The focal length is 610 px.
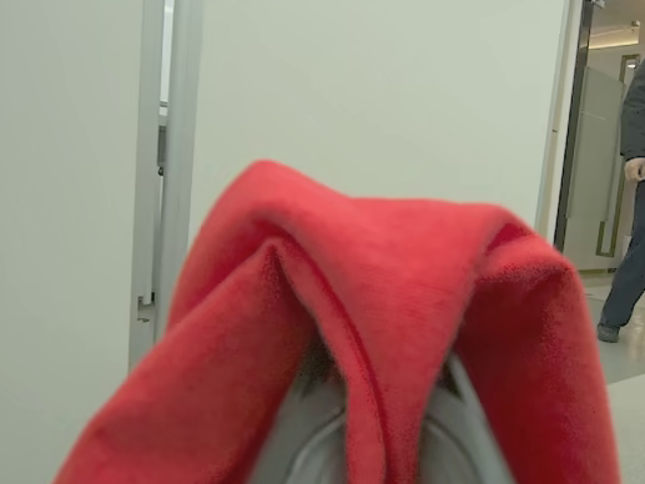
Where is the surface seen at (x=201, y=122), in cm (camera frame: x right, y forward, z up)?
(-17.3, 90.3, 17.2)

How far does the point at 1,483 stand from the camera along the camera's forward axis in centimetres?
77.6

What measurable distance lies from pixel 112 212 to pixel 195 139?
0.160m

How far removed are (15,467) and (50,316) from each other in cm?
20.0

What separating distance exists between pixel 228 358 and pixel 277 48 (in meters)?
0.942

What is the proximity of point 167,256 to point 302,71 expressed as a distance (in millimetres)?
372

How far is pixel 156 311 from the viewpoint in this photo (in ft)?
2.933

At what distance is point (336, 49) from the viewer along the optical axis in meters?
1.046

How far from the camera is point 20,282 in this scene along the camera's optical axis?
0.768m

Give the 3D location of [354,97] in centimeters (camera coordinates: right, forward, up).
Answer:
(6.0, 108.4, 25.4)

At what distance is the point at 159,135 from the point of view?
87.5cm

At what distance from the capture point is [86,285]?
2.699 ft

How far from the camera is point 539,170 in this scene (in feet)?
4.903

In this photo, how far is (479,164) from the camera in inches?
52.83

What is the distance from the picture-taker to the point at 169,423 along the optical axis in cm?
8.5

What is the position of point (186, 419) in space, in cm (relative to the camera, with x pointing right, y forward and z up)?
(-1.9, 8.4, -2.5)
